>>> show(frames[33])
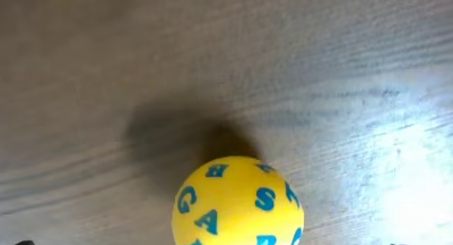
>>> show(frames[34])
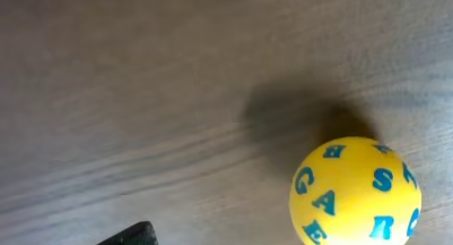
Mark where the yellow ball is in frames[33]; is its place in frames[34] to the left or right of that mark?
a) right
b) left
a
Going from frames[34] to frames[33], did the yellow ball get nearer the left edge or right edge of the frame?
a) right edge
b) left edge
b
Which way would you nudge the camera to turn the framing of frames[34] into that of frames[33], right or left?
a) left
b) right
b
